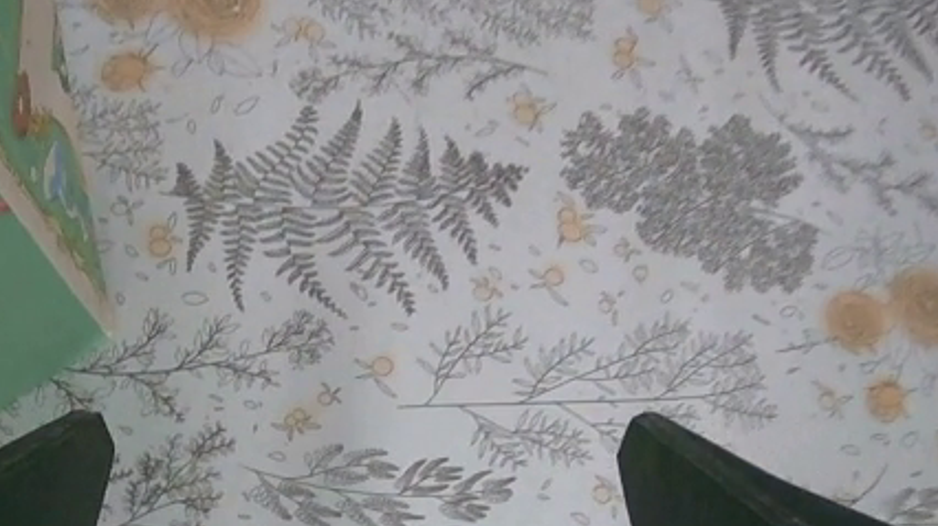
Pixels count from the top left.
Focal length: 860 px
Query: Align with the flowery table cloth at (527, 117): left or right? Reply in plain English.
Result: Compared with the jaws, the flowery table cloth is off to the right.
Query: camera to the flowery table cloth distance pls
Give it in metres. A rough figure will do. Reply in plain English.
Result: The flowery table cloth lies at roughly 0.40 m from the camera.
